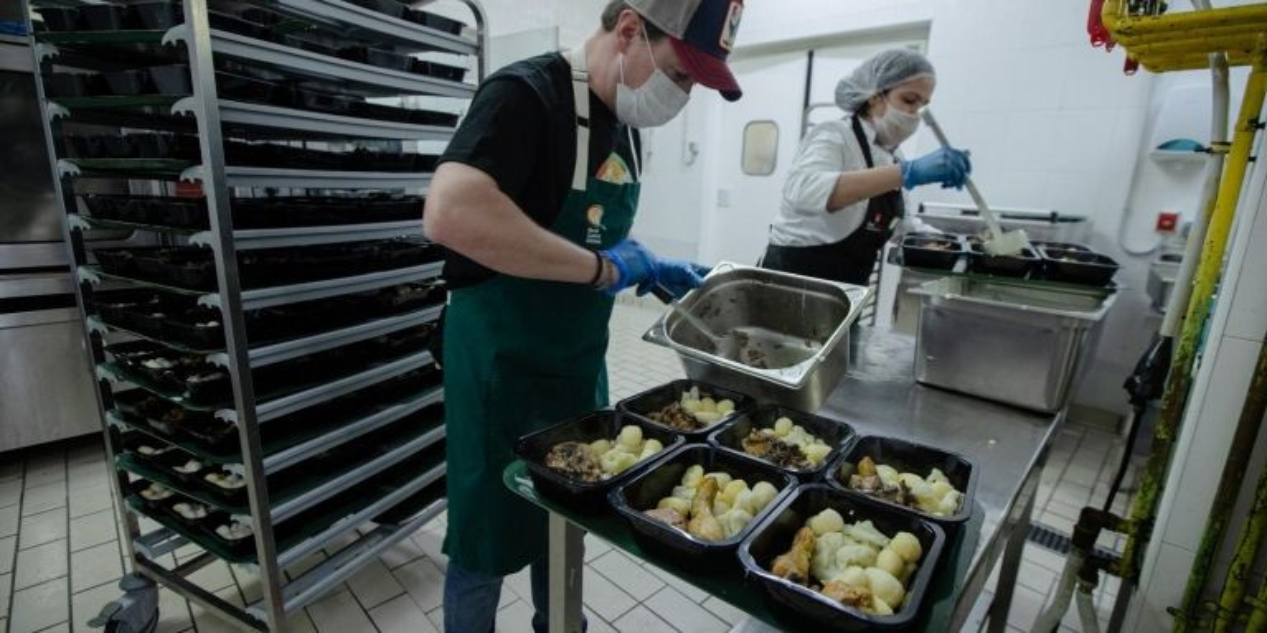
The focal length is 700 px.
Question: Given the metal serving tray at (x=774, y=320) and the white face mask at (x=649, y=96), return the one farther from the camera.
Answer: metal serving tray

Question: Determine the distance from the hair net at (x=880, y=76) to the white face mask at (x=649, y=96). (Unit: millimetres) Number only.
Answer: 802

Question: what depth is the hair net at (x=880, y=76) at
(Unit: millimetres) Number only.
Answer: 1593

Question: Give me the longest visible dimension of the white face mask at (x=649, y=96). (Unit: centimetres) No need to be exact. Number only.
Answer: 15

